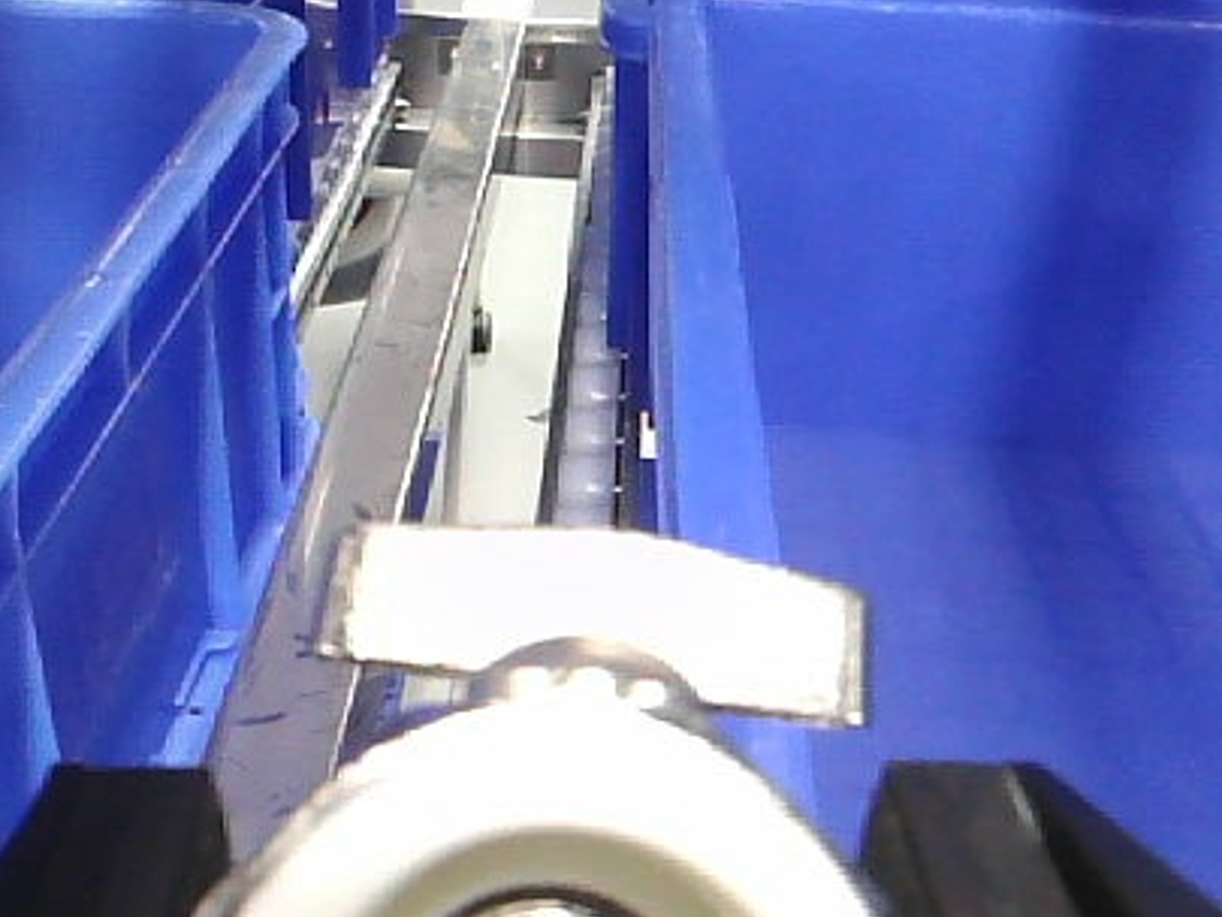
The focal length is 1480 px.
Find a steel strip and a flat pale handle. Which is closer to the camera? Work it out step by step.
Steel strip: at (435, 303), depth ≈ 63.5 cm
Flat pale handle: at (598, 628), depth ≈ 12.4 cm
Compare the depths: 12.4 < 63.5
Closer: flat pale handle
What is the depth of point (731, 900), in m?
0.089
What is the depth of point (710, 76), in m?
0.456
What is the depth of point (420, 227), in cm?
72.2
